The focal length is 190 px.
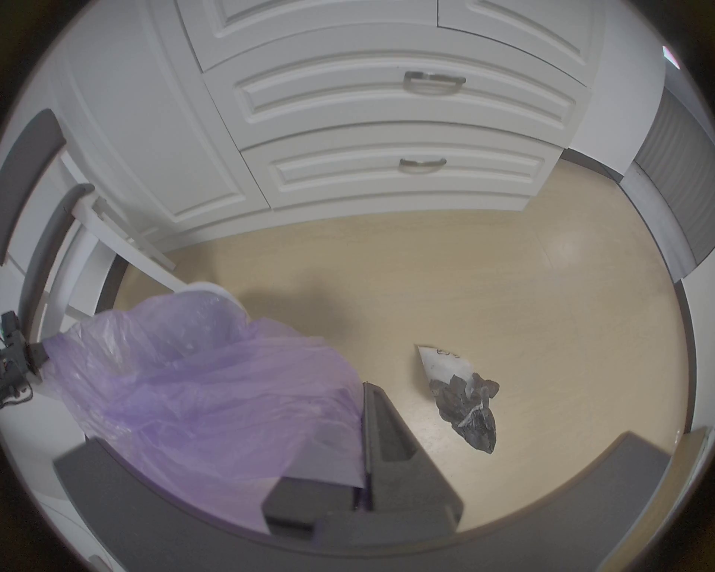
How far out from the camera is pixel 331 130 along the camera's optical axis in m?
0.315

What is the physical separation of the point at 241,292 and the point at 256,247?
15.0 centimetres

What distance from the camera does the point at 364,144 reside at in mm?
347

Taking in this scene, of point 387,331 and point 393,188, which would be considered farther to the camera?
point 393,188

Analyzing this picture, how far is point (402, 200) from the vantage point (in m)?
0.499

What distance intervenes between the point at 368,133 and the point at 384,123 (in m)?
0.038

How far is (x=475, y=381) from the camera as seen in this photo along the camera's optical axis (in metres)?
0.260

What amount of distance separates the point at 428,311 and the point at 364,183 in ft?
1.108

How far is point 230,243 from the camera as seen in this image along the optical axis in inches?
22.14

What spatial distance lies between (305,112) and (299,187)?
7.25 inches

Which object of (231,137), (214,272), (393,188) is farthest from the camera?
(214,272)

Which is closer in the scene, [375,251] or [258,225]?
[375,251]

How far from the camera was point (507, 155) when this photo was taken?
33.6 centimetres

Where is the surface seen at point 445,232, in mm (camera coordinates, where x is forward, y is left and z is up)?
(495, -241, 149)

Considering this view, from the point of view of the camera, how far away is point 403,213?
0.536 m

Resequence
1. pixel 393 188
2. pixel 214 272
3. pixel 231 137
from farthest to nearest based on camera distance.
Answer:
pixel 214 272
pixel 393 188
pixel 231 137

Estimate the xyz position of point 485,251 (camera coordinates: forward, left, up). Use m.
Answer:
(0.459, -0.344, 0.096)

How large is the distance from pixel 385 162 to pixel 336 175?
0.386 ft

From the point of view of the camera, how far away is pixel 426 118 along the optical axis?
0.289 meters

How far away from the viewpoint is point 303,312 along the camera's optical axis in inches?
17.15

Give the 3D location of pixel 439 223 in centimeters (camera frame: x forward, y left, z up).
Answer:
(51.0, -23.3, 17.8)

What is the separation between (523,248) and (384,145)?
47.8 cm

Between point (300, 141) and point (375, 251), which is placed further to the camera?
point (375, 251)
